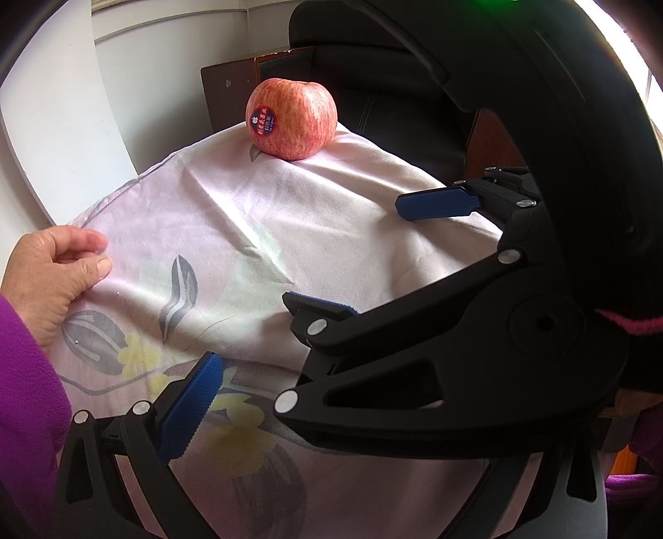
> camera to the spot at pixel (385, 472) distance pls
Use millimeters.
86mm
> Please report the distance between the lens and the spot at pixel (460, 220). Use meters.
0.155m
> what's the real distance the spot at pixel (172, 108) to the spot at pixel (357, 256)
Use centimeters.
115.6cm
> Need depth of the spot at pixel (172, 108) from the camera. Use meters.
0.742m
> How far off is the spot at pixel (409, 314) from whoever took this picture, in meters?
0.064m
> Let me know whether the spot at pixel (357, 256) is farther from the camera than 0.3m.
nope
